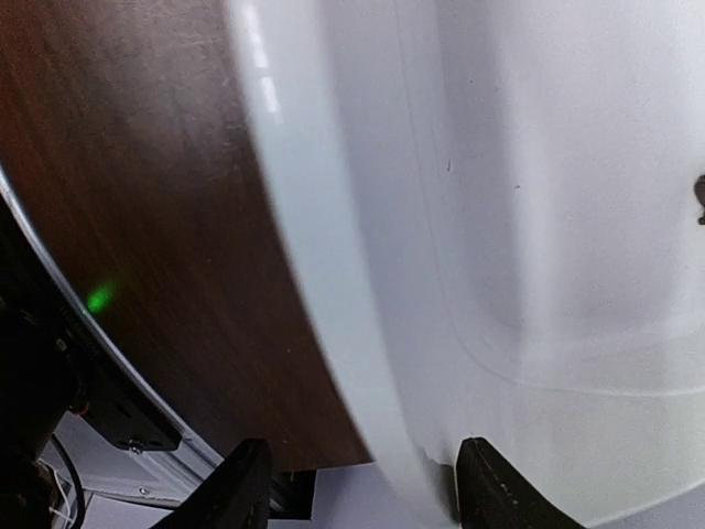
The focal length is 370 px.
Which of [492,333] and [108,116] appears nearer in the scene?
[108,116]

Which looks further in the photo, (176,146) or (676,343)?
(676,343)

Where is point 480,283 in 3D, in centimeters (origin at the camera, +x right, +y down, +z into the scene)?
(4.2, 0.7, 12.2)

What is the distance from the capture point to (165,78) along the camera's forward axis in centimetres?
9.7

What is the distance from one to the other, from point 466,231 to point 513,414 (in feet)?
0.243

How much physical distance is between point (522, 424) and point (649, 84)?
0.130 m

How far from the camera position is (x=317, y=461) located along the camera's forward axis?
0.681ft

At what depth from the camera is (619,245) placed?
0.118 meters

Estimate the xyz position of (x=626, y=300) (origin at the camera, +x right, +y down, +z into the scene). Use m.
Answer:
(0.114, 0.016, 0.131)

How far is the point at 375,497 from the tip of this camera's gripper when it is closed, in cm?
19.4

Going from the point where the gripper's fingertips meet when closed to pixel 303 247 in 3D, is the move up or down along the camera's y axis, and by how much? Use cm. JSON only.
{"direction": "up", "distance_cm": 5.6}

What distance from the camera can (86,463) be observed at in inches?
9.57

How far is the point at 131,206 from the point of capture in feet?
0.395

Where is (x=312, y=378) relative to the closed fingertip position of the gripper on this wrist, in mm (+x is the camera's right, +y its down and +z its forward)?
(-23, -1, 72)

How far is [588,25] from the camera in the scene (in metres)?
0.081

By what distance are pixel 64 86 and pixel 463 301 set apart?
6.42 inches

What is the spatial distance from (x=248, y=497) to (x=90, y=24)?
145mm

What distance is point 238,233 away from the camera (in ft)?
0.412

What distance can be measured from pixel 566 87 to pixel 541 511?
0.107 m

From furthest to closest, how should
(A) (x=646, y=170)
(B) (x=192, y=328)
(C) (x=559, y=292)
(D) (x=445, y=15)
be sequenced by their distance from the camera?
1. (B) (x=192, y=328)
2. (C) (x=559, y=292)
3. (A) (x=646, y=170)
4. (D) (x=445, y=15)

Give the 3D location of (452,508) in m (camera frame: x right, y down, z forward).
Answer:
(0.023, 0.061, 0.077)

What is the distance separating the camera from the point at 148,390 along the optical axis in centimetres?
17.9

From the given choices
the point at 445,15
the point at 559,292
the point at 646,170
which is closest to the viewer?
the point at 445,15

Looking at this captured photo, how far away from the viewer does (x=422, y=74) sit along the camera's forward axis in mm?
89

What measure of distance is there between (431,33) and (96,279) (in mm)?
162

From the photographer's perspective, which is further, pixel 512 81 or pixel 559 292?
pixel 559 292

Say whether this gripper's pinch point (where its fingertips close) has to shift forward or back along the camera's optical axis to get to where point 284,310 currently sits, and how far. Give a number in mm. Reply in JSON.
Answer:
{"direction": "forward", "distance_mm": 50}
